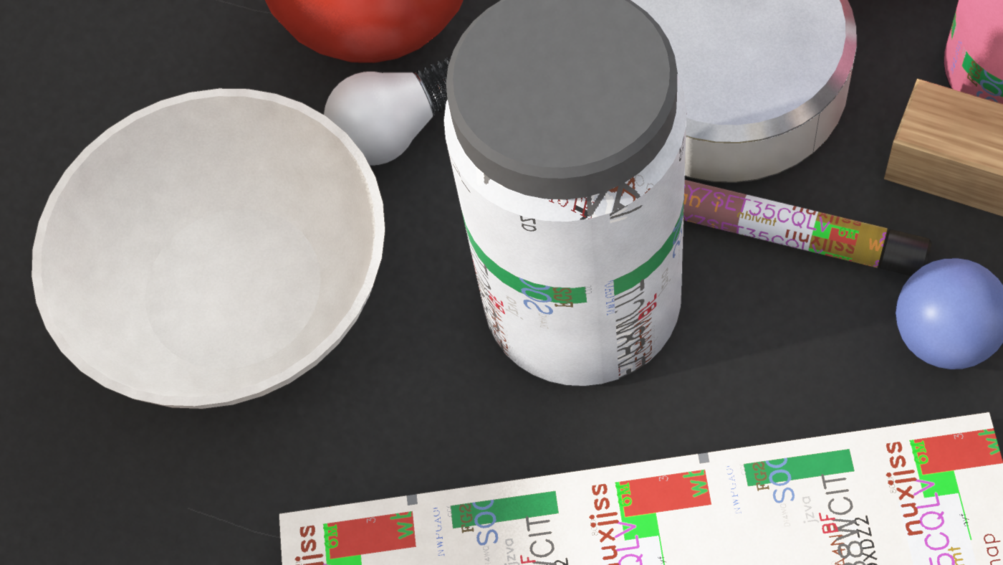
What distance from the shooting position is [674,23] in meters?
0.549

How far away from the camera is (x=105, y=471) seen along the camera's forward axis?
0.532 metres

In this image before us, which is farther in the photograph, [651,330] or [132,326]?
[132,326]

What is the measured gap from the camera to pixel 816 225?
0.534 m

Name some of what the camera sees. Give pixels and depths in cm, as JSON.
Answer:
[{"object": "ball", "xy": [951, 313], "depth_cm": 49.5}, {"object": "bowl", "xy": [208, 248], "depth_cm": 56.1}]

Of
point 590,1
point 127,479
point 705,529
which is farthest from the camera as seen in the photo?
point 127,479

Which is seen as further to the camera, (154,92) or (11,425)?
(154,92)

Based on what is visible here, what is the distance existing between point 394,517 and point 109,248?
0.139 metres

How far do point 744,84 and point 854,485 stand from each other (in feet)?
0.447

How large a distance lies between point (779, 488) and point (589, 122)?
148mm

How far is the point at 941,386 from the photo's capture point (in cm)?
52.0

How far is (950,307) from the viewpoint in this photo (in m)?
0.495

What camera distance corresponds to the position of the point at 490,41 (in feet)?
1.403

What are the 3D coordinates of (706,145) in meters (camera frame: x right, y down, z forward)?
(0.067, -0.045, 0.535)

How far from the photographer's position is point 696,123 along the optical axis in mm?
531

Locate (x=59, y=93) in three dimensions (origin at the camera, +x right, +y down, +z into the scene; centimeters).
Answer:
(-16.4, -7.0, 60.1)

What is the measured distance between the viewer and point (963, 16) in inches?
20.99
